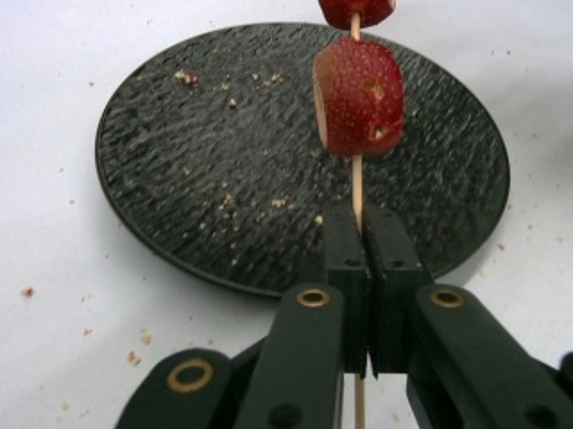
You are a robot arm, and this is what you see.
[request] Report the depth value at point x=179, y=222. (in inches) No need to be exact. Spell it out.
[reply] Seven inches
[request] Depth estimate for point x=310, y=49, please. (in inches) No need to be exact. Spell it out.
[reply] Ten inches
[request] Which is nearest the camera out of point x=385, y=24 and point x=477, y=193?
[reply] Point x=477, y=193
[request] From the camera, how far is point x=147, y=149? (in inches) No need to be exact. Spell it out.
[reply] Eight inches
[request] Give the depth of point x=4, y=50 relative to the camera. (in inches) No need to be exact. Spell it out.
[reply] Eleven inches
